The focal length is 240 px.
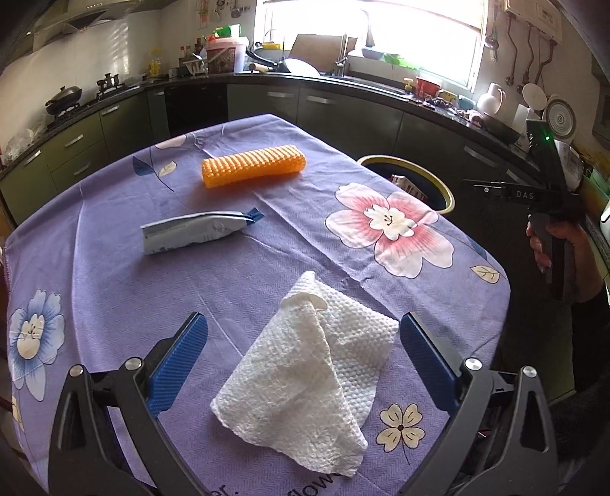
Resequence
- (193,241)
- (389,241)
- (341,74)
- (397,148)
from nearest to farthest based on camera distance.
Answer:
(193,241) → (389,241) → (397,148) → (341,74)

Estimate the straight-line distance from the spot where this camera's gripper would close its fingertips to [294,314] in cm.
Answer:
1.7

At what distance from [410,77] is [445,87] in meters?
0.200

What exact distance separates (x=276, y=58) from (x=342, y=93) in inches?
33.14

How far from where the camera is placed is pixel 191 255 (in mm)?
205

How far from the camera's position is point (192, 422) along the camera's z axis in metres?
0.109

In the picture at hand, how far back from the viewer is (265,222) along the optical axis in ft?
0.800

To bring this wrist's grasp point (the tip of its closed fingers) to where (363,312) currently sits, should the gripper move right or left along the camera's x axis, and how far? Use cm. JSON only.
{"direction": "right", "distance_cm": 4.5}

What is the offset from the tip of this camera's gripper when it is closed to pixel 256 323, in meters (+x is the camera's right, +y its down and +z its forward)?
(-0.034, 0.020, 0.037)

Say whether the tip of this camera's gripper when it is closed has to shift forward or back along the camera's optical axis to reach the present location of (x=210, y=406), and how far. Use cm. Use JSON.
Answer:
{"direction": "back", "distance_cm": 1.8}

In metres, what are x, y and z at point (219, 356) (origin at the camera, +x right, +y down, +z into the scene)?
(-0.059, 0.074, 0.146)

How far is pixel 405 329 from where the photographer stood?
9.9 cm

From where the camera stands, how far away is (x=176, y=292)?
0.177 meters

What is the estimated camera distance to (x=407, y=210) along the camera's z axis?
0.287 meters

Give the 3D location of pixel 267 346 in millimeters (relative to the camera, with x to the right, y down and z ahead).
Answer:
(-22, 59, 136)

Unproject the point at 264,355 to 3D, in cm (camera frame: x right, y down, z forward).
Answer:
(-2.4, 6.4, 13.1)

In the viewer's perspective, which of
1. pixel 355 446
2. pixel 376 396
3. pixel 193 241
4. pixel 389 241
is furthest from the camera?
pixel 389 241

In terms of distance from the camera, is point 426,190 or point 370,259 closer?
point 370,259

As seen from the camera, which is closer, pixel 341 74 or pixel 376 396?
pixel 376 396

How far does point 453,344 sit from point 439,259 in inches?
4.00

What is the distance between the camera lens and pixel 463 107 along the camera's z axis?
76.9 centimetres

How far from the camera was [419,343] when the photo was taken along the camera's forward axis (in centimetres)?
8.5

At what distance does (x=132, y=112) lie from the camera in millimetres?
1099

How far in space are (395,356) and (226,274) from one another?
0.504ft

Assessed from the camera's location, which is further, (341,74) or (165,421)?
(341,74)

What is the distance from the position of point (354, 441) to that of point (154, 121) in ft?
6.292

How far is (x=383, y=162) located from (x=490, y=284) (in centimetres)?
40.0
